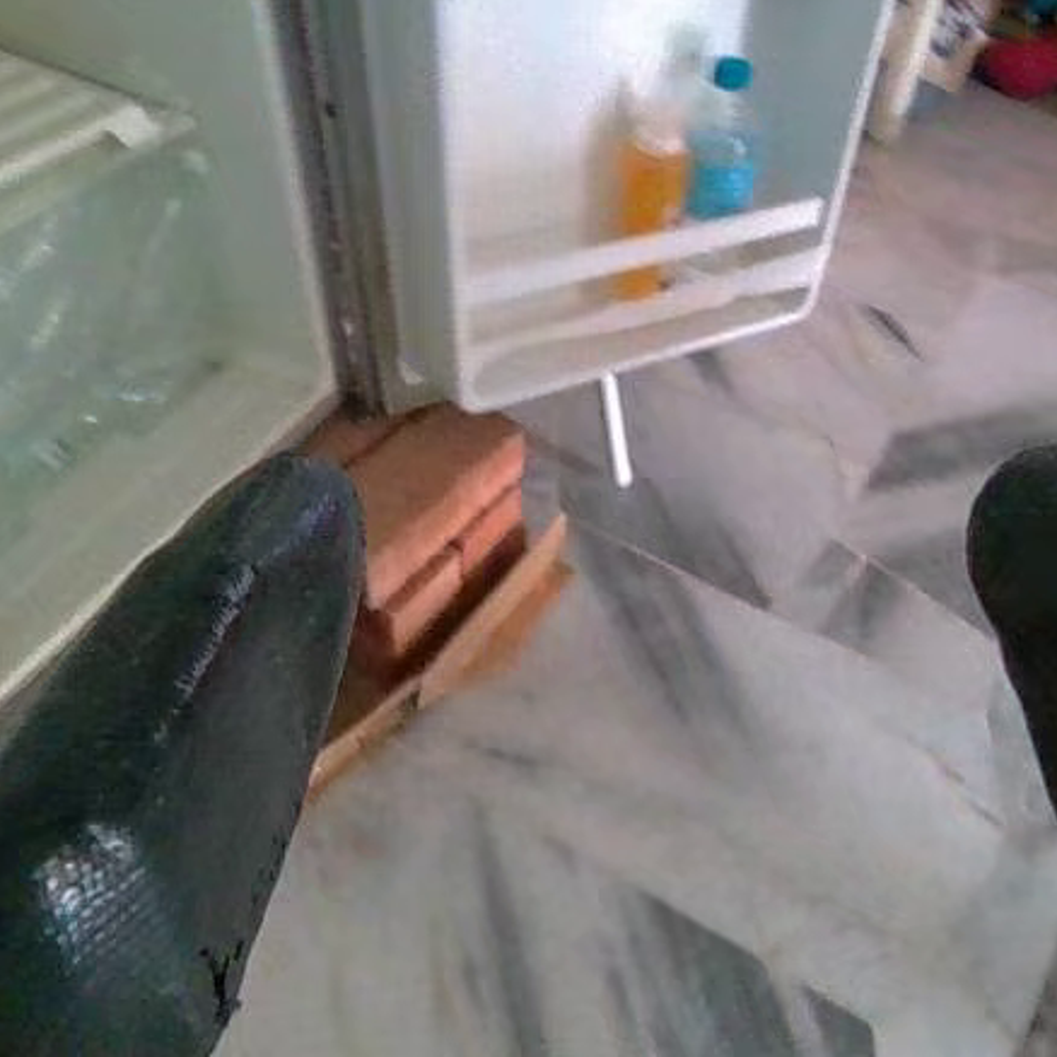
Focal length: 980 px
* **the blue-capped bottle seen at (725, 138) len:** 4.6 in
